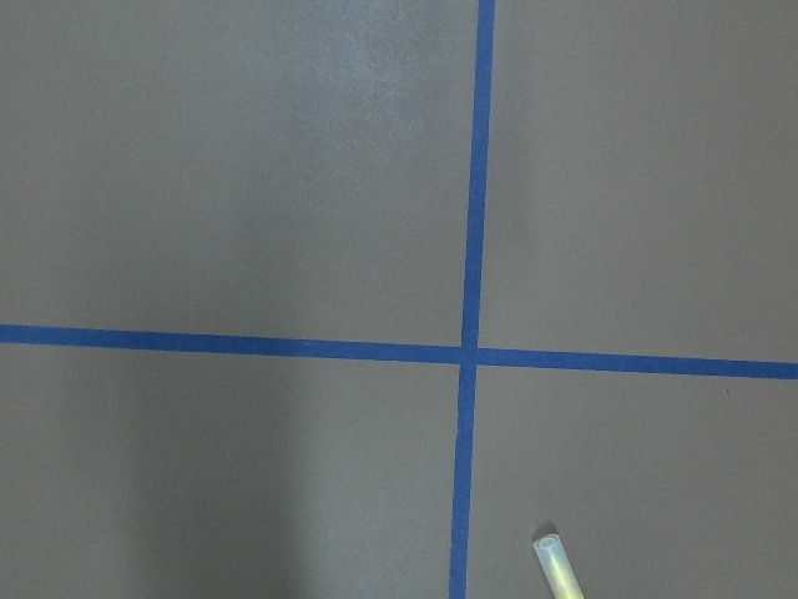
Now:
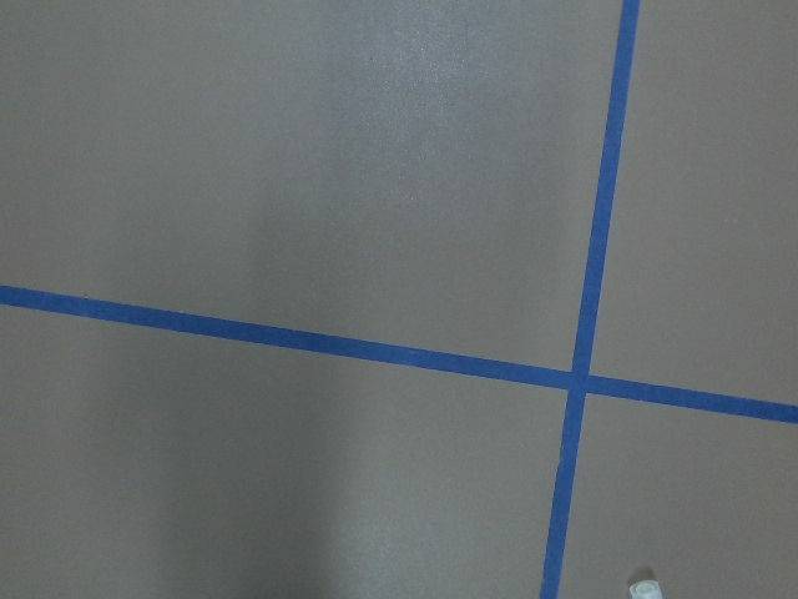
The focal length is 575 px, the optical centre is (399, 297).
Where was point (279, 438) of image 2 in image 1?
[189, 438]
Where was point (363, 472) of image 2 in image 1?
[272, 461]
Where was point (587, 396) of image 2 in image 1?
[478, 367]
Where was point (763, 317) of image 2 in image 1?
[638, 278]
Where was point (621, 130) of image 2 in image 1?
[488, 114]
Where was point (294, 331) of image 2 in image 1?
[193, 335]
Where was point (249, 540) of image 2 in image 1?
[170, 537]
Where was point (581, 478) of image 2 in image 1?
[480, 445]
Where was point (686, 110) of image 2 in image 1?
[548, 89]
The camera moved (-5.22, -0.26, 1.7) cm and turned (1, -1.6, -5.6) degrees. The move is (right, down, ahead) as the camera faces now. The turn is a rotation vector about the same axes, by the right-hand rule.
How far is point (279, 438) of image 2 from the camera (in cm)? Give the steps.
In image 1: (189, 438)
Lens distortion: small
With the camera's turn undone = (189, 438) rotated by (-1, 1.6, 5.6) degrees = (193, 427)
Shift in x = 193 - 279 = -86 px
Pixels from centre = 193 - 399 = -206 px
Depth = (focal length · move right - pixels from centre · move ahead) / shift = (575 · (-5.22) - (-206) · 1.7) / (-86) = (-3001.5 - (-350.2)) / (-86) = -2651.3 / (-86) = 30.8 cm
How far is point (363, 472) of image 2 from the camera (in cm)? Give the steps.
In image 1: (272, 461)
Lens distortion: small
With the camera's turn undone = (272, 461) rotated by (-1, 1.6, 5.6) degrees = (272, 458)
Shift in x = 272 - 363 = -91 px
Pixels from centre = 272 - 399 = -127 px
Depth = (focal length · move right - pixels from centre · move ahead) / shift = (575 · (-5.22) - (-127) · 1.7) / (-91) = (-3001.5 - (-215.9)) / (-91) = -2785.6 / (-91) = 30.6 cm
